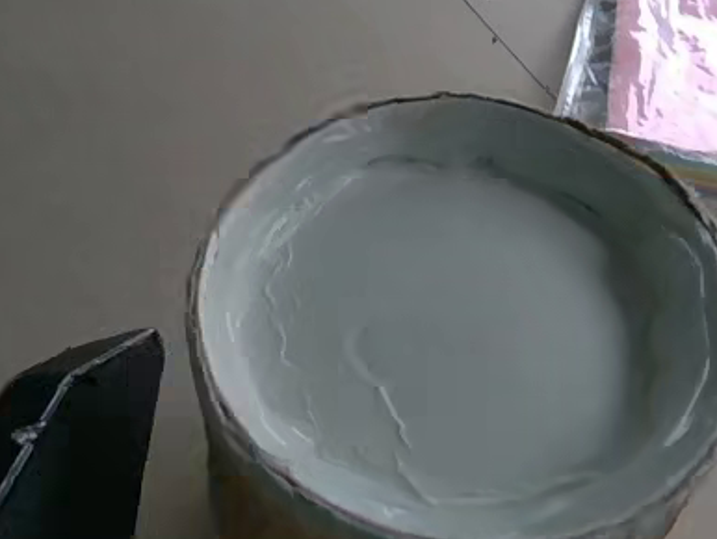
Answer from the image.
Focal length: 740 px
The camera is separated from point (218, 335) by 0.069 m.
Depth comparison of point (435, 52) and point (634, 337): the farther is point (435, 52).
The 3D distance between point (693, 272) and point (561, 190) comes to 0.017 m.
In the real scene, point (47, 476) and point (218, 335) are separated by 0.020 m, point to point.
